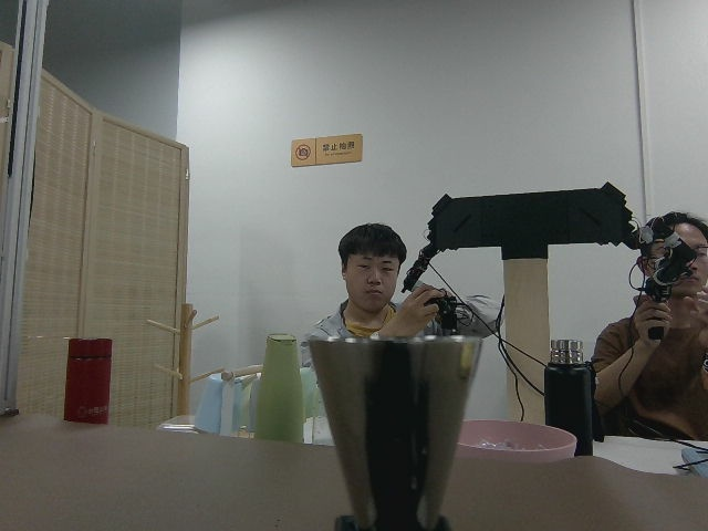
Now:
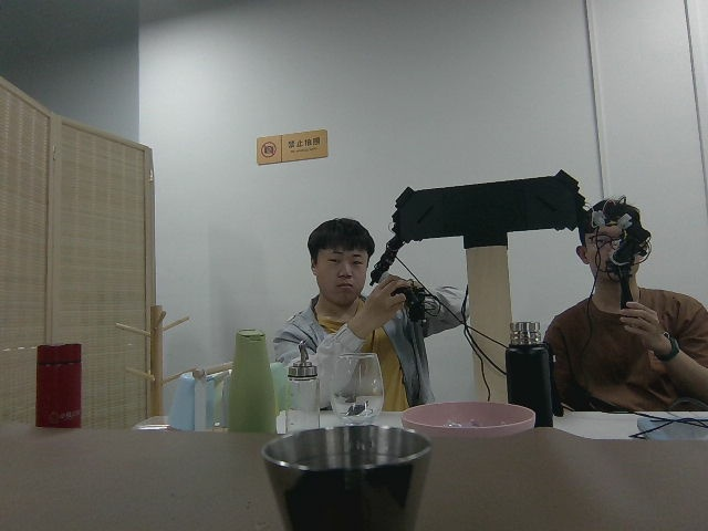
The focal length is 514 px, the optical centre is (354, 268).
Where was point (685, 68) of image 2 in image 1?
out of view
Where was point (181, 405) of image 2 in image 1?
[208, 407]
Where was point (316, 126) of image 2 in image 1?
[351, 130]
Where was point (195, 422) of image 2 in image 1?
[221, 423]
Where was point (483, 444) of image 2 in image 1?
[524, 469]
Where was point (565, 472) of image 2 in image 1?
[617, 509]
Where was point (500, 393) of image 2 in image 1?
[536, 413]
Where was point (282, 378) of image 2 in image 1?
[310, 385]
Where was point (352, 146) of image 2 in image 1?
[387, 151]
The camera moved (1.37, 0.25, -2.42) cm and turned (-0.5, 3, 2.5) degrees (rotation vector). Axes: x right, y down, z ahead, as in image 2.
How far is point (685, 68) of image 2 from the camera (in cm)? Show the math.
In image 1: out of view, so can't triangulate
Depth ≈ 233.2 cm
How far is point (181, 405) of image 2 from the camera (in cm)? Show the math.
In image 1: (208, 407)
Lens distortion: small
Corrected for the turn = (208, 407) rotated by (0.5, -3, -2.5) degrees = (185, 411)
Parallax in y = 411 − 405 = 6 px, too small to triangulate
Depth ≈ 85.3 cm
